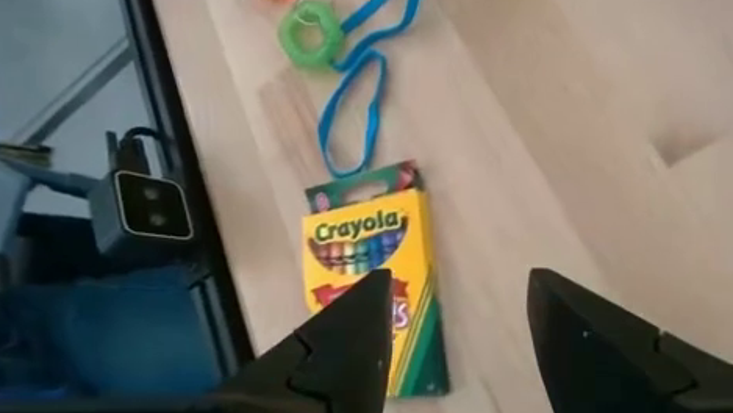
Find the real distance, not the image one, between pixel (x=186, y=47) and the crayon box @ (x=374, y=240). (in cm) I get 22.5 cm.
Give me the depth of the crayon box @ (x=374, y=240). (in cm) Approximately 25.8 cm.
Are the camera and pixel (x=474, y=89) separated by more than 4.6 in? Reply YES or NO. YES
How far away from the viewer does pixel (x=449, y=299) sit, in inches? That's 9.5 in.
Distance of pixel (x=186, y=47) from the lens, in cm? Estimated at 38.2 cm.
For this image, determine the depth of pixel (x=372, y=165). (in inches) About 11.0 in.
